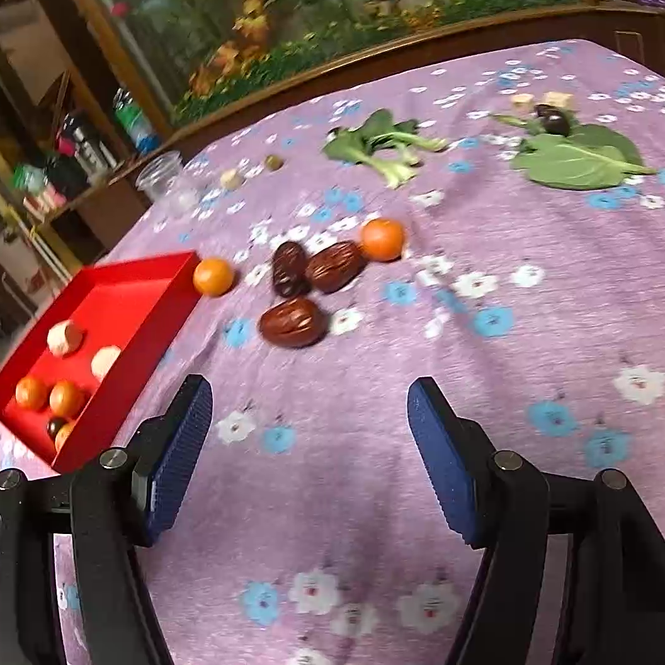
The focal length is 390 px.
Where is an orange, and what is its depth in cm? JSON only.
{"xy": [381, 240], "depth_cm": 26.2}
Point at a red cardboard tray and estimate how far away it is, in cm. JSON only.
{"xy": [130, 305], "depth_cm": 39.6}
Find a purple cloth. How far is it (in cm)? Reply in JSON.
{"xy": [633, 328], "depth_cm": 14.7}
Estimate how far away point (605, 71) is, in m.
0.357
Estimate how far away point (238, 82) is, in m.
1.352
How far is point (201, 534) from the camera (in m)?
0.167
